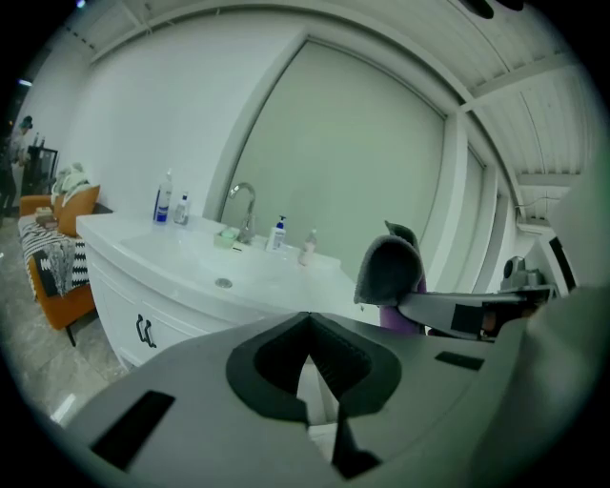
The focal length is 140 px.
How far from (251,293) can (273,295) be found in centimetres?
8.3

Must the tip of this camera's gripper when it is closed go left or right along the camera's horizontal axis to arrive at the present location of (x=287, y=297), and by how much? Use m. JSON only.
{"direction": "left", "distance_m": 0.074}

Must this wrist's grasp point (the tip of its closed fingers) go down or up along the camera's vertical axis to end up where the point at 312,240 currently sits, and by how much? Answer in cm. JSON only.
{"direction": "up", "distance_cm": 6.0}

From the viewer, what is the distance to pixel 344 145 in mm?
821

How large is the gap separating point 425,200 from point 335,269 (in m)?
1.041

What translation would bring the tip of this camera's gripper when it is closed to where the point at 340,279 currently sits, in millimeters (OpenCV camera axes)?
(136, 107, 481)

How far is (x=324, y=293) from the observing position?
0.458 meters

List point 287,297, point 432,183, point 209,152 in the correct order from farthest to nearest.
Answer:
point 432,183, point 209,152, point 287,297

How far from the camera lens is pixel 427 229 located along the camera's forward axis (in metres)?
1.036

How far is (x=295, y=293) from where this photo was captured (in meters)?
0.465

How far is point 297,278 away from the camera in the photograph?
553mm

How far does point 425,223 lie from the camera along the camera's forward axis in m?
1.043

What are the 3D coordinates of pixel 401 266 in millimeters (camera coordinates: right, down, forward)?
(80, 20, 107)

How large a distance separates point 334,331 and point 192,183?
0.864 metres

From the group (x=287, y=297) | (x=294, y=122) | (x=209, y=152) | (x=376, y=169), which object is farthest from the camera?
(x=376, y=169)

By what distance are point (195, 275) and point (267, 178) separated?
0.643 meters

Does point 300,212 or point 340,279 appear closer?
point 340,279

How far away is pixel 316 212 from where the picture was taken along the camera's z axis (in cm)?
88.9

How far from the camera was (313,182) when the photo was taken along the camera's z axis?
847 millimetres

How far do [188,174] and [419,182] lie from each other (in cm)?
159.5

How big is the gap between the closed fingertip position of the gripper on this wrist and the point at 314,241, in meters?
0.543

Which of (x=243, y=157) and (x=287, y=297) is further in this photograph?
(x=243, y=157)

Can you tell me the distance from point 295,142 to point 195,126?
0.584 metres

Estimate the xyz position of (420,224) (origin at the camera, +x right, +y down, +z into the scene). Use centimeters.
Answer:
(97.5, -15.2, 103.6)

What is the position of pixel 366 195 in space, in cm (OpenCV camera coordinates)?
(40.8, -31.7, 91.5)

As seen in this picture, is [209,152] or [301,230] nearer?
[209,152]

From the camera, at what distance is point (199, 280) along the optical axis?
1.467 feet
